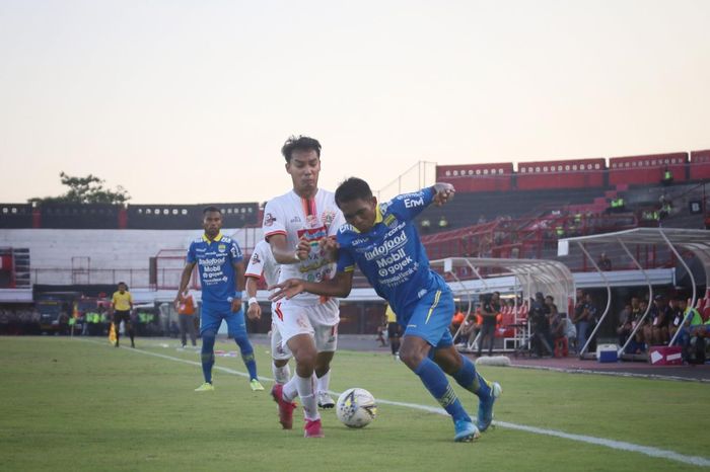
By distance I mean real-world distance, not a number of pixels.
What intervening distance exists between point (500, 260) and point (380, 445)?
22395 millimetres

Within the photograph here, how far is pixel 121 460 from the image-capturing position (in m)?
6.78

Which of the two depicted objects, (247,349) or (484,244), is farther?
(484,244)

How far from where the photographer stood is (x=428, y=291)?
817 centimetres

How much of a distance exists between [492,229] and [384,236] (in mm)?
32470

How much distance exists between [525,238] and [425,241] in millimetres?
7649

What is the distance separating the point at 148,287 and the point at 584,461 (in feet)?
245

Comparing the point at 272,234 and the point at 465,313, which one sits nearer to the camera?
the point at 272,234

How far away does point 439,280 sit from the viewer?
8.39m

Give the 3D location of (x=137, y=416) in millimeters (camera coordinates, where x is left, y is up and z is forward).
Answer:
(2058, -1713, 10242)

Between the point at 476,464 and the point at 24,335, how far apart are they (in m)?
62.9

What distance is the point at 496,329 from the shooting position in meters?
33.0

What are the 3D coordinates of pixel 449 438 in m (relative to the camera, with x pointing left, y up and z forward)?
(-0.70, -1.50, 8.00)

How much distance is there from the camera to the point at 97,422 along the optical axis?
9.59m

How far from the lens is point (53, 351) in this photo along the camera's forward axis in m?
30.7

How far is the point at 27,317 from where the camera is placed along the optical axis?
2741 inches

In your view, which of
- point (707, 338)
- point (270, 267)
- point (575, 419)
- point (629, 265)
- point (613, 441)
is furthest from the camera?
point (629, 265)

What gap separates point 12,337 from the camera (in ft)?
177

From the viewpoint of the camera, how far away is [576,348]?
30.4 metres

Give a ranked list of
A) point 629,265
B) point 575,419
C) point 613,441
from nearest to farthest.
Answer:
1. point 613,441
2. point 575,419
3. point 629,265

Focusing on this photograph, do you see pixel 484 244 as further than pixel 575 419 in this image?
Yes

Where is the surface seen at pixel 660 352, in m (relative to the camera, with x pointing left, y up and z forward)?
(-6.49, -2.49, 22.97)

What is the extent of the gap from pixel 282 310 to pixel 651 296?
1866 centimetres
